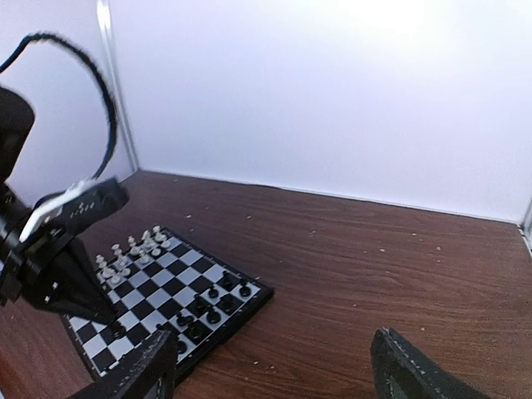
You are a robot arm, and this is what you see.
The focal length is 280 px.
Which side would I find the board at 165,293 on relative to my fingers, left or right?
left
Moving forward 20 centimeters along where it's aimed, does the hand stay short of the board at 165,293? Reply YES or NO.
YES
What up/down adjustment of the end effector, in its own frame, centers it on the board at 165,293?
down 20.8 centimeters
